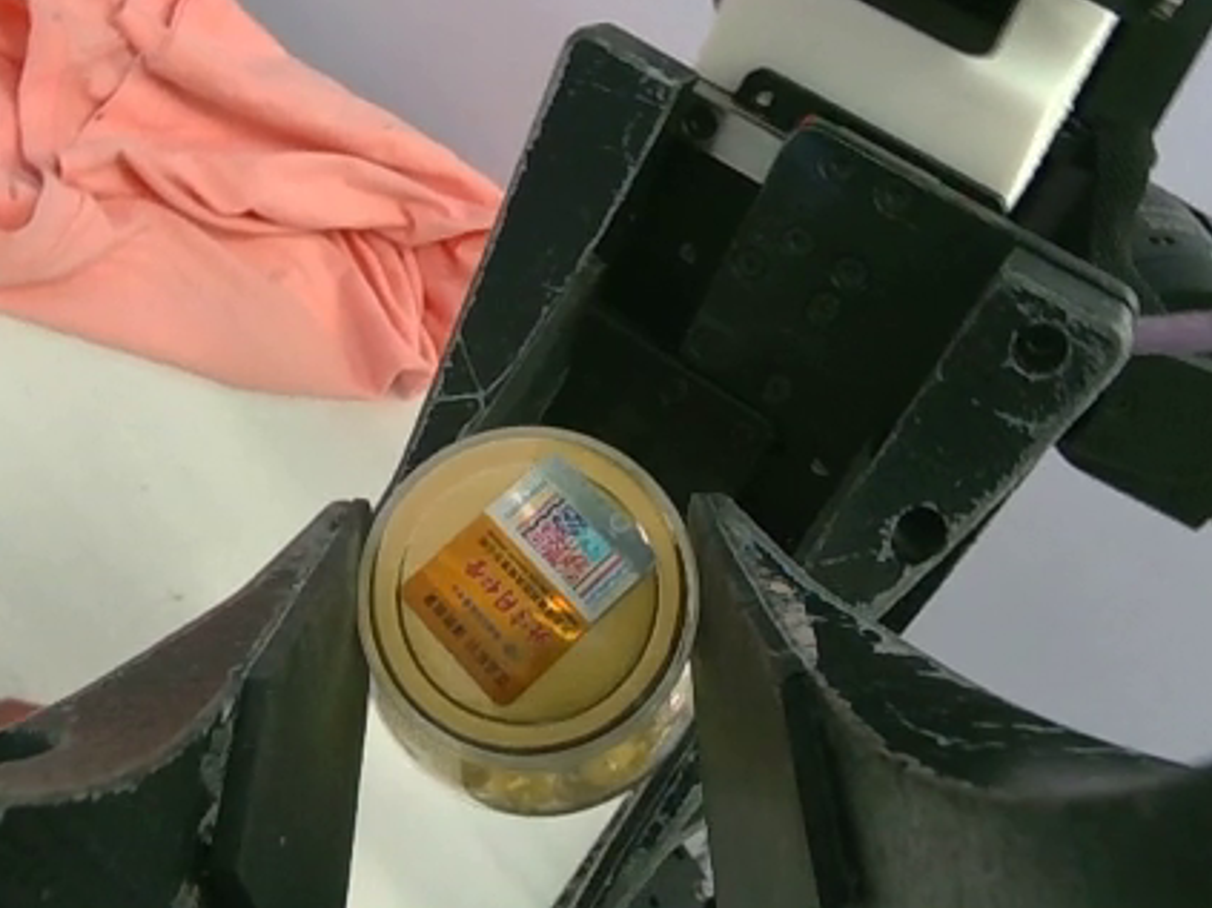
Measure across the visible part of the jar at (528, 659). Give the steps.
Real size ≈ 4.5 cm
Edge pixels: (528, 428), (528, 814)
Size in pixels = 814 - 428 = 386 px
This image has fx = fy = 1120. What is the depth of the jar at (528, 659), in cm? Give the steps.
Depth = focal length * real size / size in pixels = 1120 * 4.5 / 386 = 13.1 cm
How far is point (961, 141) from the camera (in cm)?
18.2
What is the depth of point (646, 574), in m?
0.112
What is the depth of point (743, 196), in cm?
19.2
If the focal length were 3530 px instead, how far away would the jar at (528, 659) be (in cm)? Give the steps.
Depth = focal length * real size / size in pixels = 3530 * 4.5 / 386 = 41.2 cm
